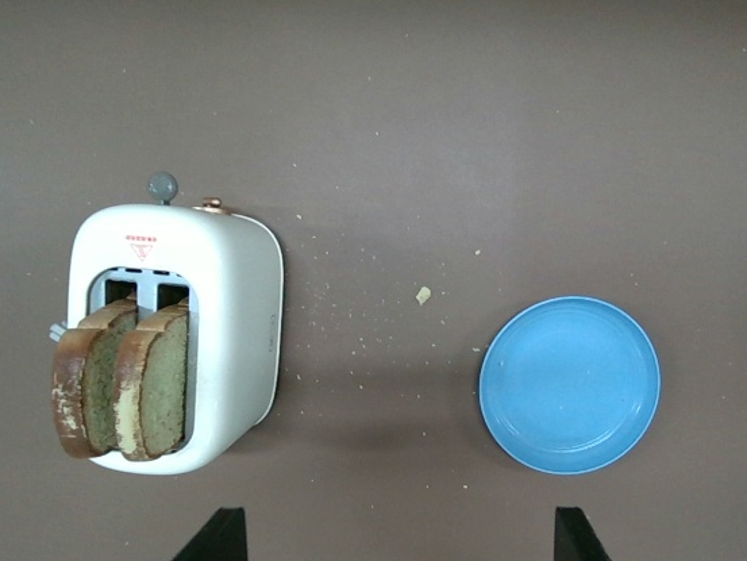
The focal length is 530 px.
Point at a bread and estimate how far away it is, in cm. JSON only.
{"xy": [84, 361], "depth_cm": 35.4}
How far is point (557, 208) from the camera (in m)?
0.566
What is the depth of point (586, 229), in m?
0.569
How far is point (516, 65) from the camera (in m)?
0.547
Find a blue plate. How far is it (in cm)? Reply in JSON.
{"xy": [570, 381], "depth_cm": 58.4}
